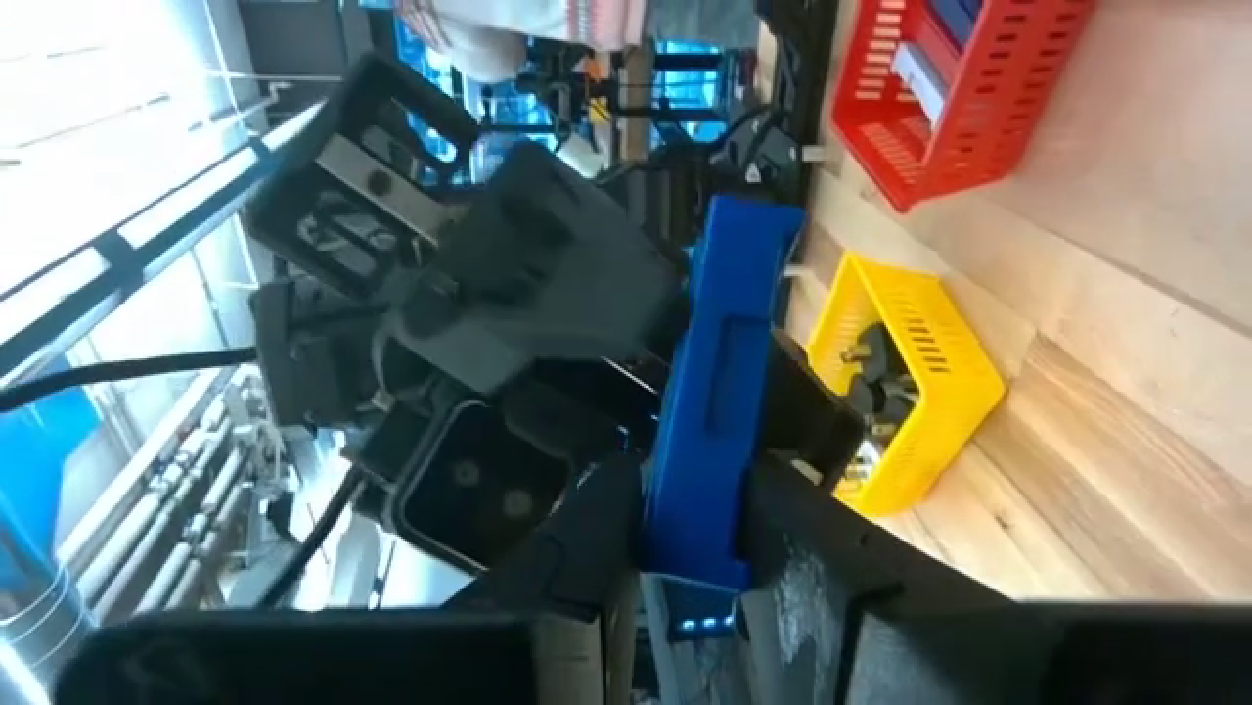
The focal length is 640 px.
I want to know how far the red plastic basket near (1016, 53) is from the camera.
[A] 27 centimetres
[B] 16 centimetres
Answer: A
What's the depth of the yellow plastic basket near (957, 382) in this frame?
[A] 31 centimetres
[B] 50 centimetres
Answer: A
